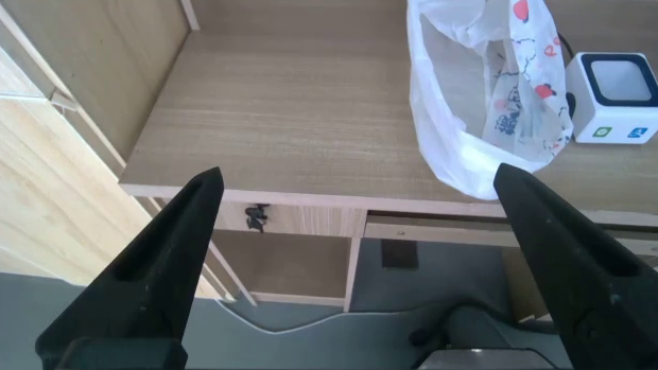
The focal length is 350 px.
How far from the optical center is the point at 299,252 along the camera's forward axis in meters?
0.996

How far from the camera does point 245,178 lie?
435 millimetres

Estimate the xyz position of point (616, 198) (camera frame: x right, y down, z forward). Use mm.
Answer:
(351, 17, 431)

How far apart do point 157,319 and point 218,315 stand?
3.419ft

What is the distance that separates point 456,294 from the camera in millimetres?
1058

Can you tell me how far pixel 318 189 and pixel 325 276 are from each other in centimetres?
59.4

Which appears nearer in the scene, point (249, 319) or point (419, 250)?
point (249, 319)

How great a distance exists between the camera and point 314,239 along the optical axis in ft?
3.353

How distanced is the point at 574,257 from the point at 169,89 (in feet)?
1.825

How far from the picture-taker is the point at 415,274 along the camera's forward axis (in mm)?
1091

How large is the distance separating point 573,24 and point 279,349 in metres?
1.001

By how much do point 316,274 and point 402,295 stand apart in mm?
282

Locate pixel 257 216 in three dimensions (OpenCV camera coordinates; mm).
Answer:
(-97, 44, 479)

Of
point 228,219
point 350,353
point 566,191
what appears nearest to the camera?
point 566,191

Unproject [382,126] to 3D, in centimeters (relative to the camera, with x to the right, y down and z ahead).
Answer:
(7.5, -8.0, 49.1)

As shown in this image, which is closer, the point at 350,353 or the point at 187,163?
the point at 187,163

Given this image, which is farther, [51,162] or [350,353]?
[350,353]

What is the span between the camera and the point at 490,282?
108.3 cm

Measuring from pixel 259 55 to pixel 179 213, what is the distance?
527mm

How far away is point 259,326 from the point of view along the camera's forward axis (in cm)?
100.3

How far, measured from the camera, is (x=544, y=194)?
10.5 centimetres

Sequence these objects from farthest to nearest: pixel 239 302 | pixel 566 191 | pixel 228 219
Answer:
pixel 239 302 → pixel 228 219 → pixel 566 191

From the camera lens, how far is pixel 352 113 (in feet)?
1.651
